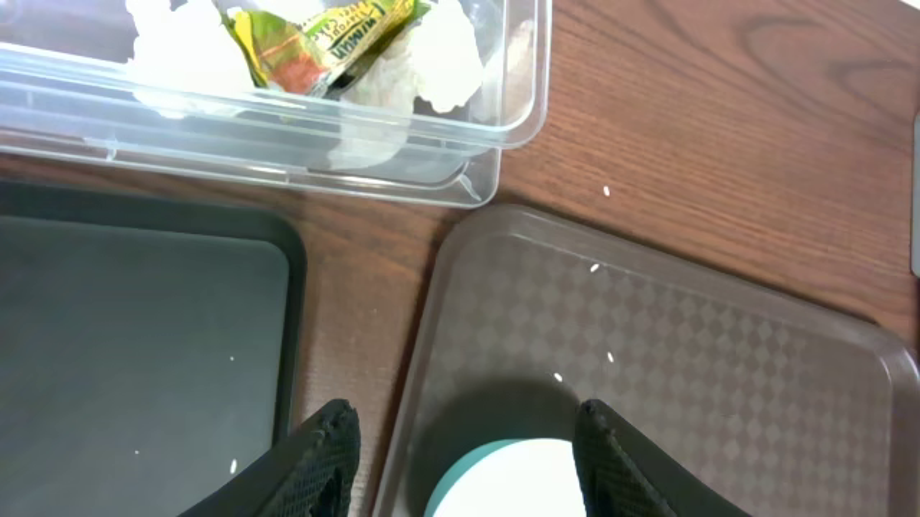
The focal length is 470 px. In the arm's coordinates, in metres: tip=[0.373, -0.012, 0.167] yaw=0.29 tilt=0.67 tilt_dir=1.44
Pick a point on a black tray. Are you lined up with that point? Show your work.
Black tray: at (151, 285)
Where the gripper would land if lowered vertically: (363, 363)
Error right in the picture ≈ -0.107 m
Error up in the picture ≈ 0.039 m
Picture right, in the arm's axes = (cos(yaw), sin(yaw)) = (cos(0.29), sin(0.29)) = (0.958, 0.286)
Picture up, in the arm's axes = (-sin(yaw), cos(yaw)) = (-0.286, 0.958)
Move = error right * picture right + error up * picture up = -0.107 * (0.958, 0.286) + 0.039 * (-0.286, 0.958) = (-0.114, 0.007) m
Goal = tip + move = (0.373, -0.012) + (-0.114, 0.007) = (0.259, -0.005) m
Distance to move = sqrt((-0.114)^2 + 0.007^2) = 0.114 m
Lined up (within 0.02 m)? 0.114 >= 0.02, so no
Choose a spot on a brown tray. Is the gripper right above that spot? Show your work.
Brown tray: at (765, 385)
Where the gripper would land if lowered vertically: (363, 363)
Error right in the picture ≈ 0.286 m
Error up in the picture ≈ -0.020 m
Picture right, in the arm's axes = (cos(yaw), sin(yaw)) = (cos(0.29), sin(0.29)) = (0.958, 0.286)
Picture up, in the arm's axes = (-sin(yaw), cos(yaw)) = (-0.286, 0.958)
Move = error right * picture right + error up * picture up = 0.286 * (0.958, 0.286) + (-0.020) * (-0.286, 0.958) = (0.280, 0.063) m
Goal = tip + move = (0.373, -0.012) + (0.280, 0.063) = (0.653, 0.051) m
Distance to move = sqrt(0.280^2 + 0.063^2) = 0.287 m
Lined up (within 0.02 m)? 0.287 >= 0.02, so no
